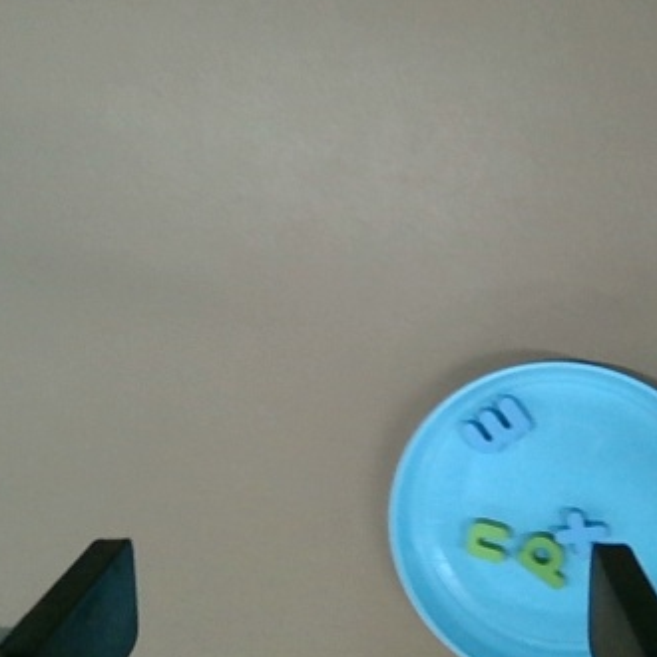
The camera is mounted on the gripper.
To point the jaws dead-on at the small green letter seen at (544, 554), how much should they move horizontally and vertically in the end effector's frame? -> The gripper should go 9.1 cm to the right and 12.1 cm down.
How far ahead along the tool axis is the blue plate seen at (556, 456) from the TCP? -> 29.2 cm or so.
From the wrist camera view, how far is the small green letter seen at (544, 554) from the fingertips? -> The gap is 32.9 cm.
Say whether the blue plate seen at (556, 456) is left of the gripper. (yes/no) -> No.
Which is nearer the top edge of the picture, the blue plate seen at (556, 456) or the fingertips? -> The blue plate seen at (556, 456) is nearer the top of the picture than the fingertips.
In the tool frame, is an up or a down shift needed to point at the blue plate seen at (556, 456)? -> For pointing at the blue plate seen at (556, 456), the required vertical shift in the gripper frame is down.
